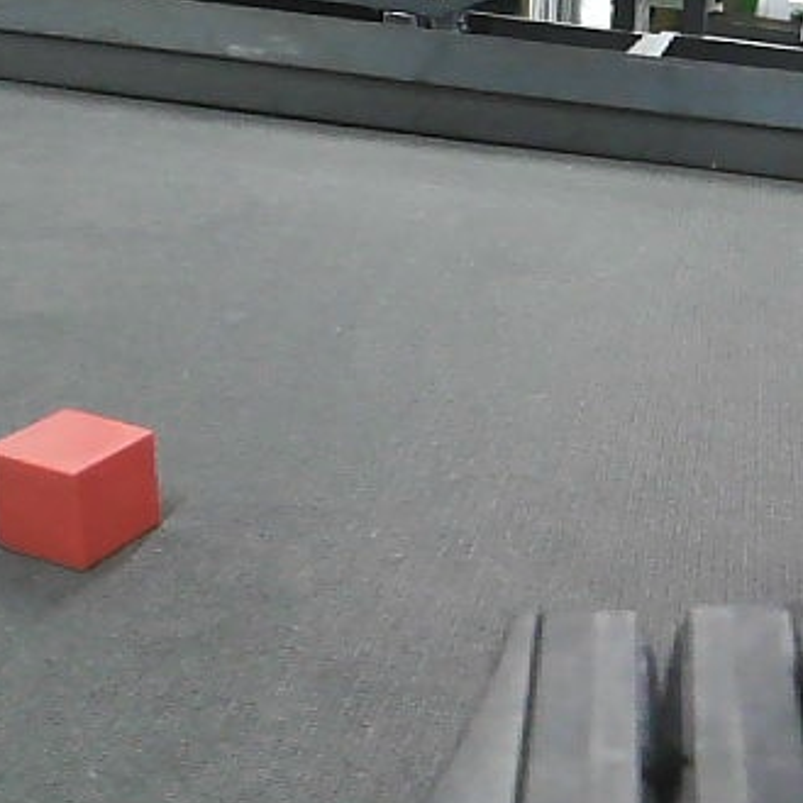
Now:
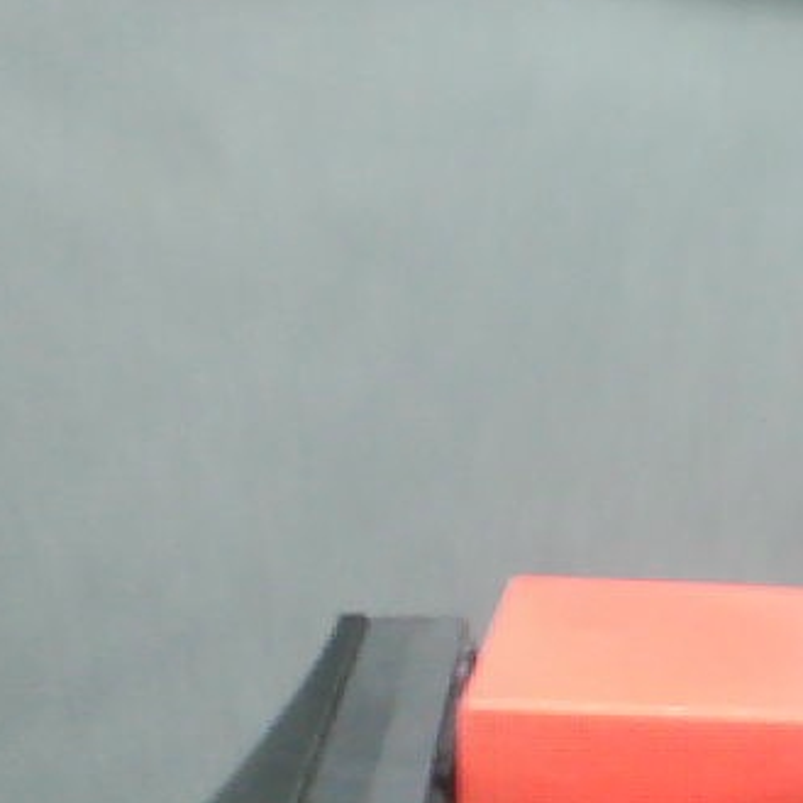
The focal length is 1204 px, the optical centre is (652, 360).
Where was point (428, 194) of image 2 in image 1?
[142, 306]
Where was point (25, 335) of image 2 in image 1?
out of view
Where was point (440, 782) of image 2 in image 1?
on the gripper
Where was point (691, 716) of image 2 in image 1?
out of view
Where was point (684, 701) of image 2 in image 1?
out of view
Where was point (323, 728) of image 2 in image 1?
on the gripper
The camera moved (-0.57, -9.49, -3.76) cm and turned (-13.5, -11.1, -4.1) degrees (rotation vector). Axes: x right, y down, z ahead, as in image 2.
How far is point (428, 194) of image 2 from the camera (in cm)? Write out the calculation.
Same point in image 1: (142, 306)
Lens distortion: small
With the camera's turn undone = (142, 306) rotated by (13.5, 11.1, 4.1) degrees = (400, -3)
Disparity in y = -3 - 194 = -197 px
Pixels from centre = -3 - 360 = -363 px
Depth = (focal length · move down - pixels from centre · move ahead) / disparity = (1204 · (-9.49) - (-363) · (-3.76)) / (-197) = (-11425.96 - 1364.88) / (-197) = -12790.84 / (-197) = 64.9 cm
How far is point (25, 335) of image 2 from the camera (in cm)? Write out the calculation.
Same point in image 1: out of view, so can't triangulate
Estimated depth ≈ 52.3 cm
